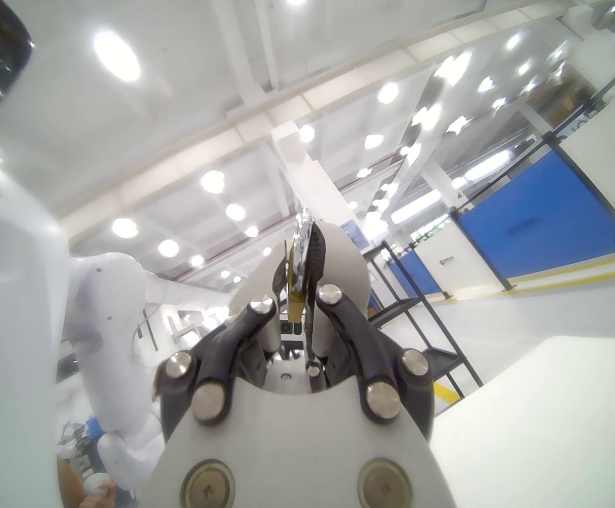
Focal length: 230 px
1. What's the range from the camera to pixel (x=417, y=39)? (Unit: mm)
Around 2839 mm.
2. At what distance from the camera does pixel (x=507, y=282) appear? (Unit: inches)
That's 98.4 in.
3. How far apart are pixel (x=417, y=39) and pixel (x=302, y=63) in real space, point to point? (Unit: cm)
They're about 159.7 cm apart.
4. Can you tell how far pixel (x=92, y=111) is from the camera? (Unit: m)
Depth: 2.070 m.
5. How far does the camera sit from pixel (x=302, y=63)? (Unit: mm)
Maybe 2669 mm.
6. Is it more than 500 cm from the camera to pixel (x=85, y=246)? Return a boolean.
false
